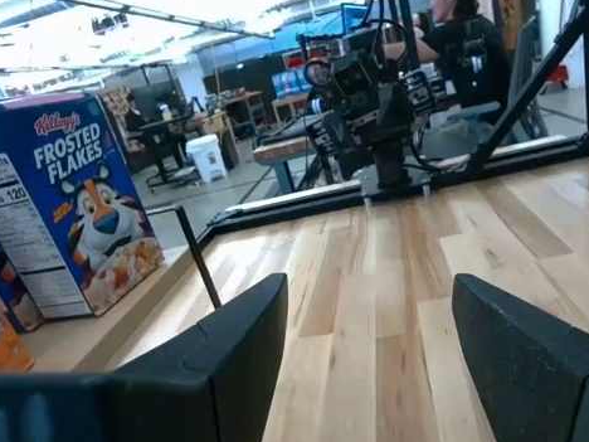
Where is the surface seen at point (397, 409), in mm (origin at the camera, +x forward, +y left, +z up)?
(300, -78, -143)

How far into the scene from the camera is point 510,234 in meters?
0.488

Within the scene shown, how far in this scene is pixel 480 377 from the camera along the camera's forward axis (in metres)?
0.086

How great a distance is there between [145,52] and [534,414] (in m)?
6.006

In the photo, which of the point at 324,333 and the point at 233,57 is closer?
the point at 324,333

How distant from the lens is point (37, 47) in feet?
16.417

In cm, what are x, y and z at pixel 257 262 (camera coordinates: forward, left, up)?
(64.7, 5.6, -6.5)

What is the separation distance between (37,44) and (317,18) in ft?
10.729

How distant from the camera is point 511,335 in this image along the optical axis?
73 millimetres

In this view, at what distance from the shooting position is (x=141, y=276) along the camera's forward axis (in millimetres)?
285

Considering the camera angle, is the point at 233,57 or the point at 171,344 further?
the point at 233,57

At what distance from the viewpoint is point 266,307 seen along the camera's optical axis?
0.275 feet

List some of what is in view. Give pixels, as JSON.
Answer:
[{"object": "person", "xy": [462, 30]}]

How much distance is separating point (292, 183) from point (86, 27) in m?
4.441

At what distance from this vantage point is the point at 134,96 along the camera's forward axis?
553.6 cm

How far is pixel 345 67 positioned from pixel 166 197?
17.953 ft

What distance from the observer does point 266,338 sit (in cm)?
8.5

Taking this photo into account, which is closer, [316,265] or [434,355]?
[434,355]
